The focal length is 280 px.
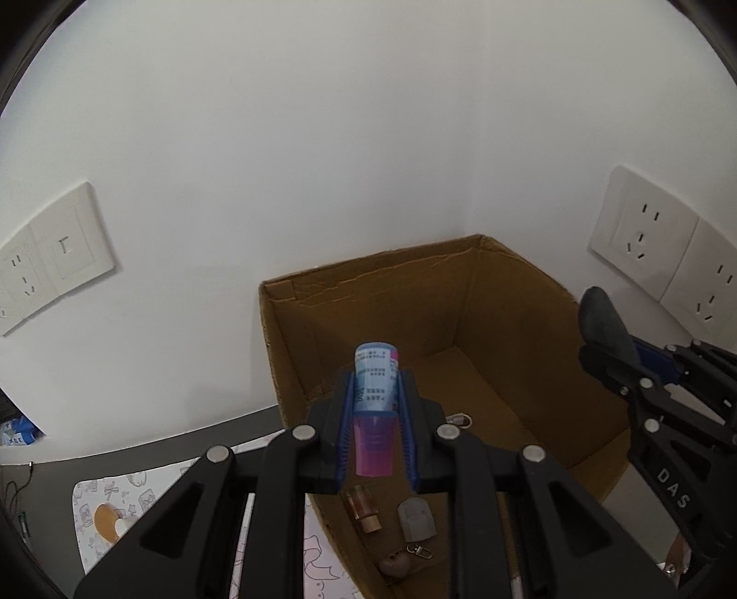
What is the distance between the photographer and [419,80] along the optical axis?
20.4cm

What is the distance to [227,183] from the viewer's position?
193 millimetres

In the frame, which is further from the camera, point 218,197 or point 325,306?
point 325,306

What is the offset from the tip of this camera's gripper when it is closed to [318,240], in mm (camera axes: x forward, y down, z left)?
(138, -98, 56)

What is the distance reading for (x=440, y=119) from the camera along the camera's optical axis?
0.789 feet

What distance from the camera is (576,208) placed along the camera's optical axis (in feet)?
0.674

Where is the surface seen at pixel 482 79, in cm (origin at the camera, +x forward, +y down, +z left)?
(22.2, -24.9, -11.8)

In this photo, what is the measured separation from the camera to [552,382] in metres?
0.280

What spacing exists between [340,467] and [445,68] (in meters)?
0.321

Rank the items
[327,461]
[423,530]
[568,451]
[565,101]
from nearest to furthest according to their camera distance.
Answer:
[327,461]
[565,101]
[423,530]
[568,451]

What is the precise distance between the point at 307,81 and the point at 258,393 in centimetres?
37.6

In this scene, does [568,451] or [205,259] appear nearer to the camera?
[205,259]

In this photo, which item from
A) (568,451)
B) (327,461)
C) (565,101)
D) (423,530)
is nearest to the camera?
(327,461)

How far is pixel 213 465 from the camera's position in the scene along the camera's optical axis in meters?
0.059

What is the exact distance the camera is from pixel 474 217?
0.340 meters

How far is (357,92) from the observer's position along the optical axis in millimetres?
192

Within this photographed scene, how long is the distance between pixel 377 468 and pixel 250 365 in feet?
0.884

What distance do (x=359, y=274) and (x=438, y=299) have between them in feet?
0.420

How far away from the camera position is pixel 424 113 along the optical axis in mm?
229

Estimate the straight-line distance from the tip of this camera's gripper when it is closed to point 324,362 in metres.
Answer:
0.243

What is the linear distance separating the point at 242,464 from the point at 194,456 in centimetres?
37.7

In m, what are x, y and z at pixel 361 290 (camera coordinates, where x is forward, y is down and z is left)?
(0.314, -0.015, 0.015)

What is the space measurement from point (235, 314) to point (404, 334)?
0.226 meters

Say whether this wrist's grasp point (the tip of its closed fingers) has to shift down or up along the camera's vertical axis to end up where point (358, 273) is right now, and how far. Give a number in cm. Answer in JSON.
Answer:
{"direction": "up", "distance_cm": 6.7}

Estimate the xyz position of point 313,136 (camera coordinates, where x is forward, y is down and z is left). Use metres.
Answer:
(0.203, -0.141, 0.052)

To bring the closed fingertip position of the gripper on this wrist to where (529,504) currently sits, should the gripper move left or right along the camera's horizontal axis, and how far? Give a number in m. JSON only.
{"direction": "right", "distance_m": 0.038}

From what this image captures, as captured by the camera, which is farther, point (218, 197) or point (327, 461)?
point (218, 197)
